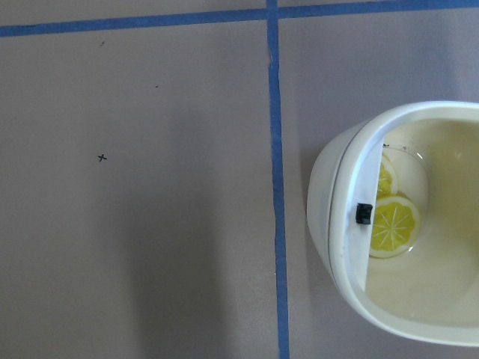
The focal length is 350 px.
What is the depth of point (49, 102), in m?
0.331
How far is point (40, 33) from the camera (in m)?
0.328
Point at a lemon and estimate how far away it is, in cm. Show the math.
Location: (397, 216)
Opposite edges: (392, 256), (399, 197)
Span in pixels = sqrt((399 - 392)**2 + (256 - 197)**2) = 59 px
Physical span ~ 5.7 cm
Distance from the camera = focal length * physical span / span in pixels = 350 * 5.7 / 59 = 33.8 cm
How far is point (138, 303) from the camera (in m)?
0.339
